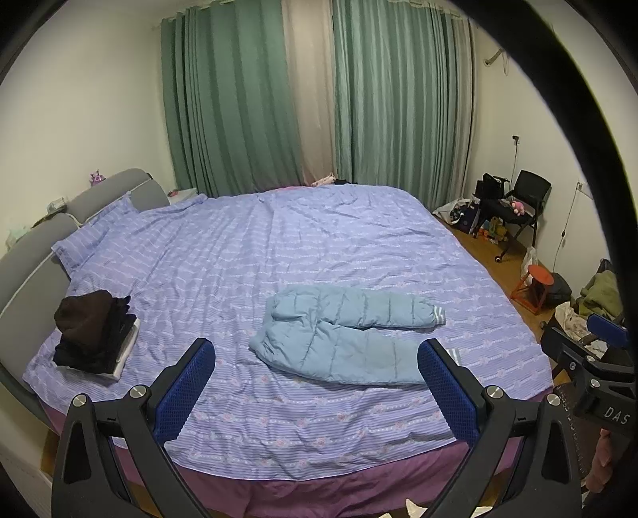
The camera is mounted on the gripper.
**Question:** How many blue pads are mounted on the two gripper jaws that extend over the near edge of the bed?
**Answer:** There are two blue pads on those gripper jaws.

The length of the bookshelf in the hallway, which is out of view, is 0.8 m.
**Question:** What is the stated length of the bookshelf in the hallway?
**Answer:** 0.8 m

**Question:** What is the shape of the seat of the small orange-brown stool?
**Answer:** The seat of the stool is round.

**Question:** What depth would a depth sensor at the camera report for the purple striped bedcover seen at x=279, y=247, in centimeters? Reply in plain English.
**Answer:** That's 93.7 centimeters.

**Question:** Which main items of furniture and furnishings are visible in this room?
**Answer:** Bed, curtains, chair, stool

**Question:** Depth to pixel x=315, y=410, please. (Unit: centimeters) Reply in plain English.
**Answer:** The depth is 44.3 centimeters.

